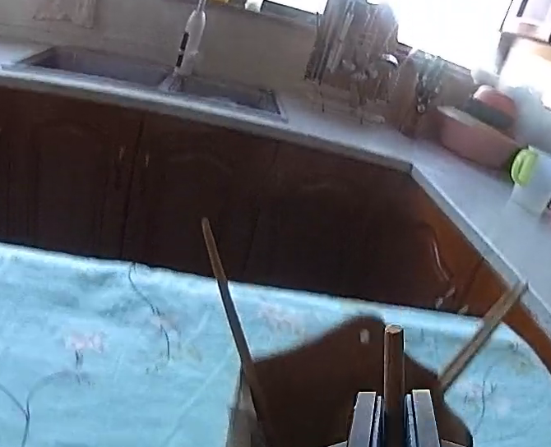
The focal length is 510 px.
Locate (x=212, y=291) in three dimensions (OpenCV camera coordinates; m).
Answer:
(-0.077, 0.080, 0.607)

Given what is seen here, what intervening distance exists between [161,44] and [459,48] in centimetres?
114.9

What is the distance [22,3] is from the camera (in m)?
1.500

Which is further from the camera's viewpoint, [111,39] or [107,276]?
[111,39]

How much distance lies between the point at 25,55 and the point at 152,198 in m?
0.638

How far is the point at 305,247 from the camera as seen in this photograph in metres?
1.393

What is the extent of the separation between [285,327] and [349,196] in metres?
0.808

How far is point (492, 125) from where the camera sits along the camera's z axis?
163.5 cm

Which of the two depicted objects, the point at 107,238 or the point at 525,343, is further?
the point at 107,238

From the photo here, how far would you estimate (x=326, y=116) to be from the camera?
1.550m

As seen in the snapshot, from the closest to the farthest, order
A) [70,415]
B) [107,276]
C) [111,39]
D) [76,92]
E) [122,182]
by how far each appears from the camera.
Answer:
[70,415], [107,276], [76,92], [122,182], [111,39]

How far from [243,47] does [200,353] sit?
133.8cm

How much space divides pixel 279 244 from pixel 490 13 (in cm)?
109.5

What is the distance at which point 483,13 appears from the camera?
5.299ft

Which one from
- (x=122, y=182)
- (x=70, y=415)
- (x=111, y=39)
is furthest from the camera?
(x=111, y=39)

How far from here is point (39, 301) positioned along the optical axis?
505 millimetres

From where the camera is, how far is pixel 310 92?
165.2 centimetres

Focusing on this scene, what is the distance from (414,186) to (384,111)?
470mm

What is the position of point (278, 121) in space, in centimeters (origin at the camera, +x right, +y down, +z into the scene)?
(0.2, -26.6, 131.2)

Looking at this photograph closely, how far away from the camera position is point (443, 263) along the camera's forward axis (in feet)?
3.451

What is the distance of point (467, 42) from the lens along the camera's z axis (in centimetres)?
187.4

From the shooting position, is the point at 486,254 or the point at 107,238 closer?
the point at 486,254

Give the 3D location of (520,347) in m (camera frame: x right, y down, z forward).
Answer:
(0.354, 0.180, 0.662)
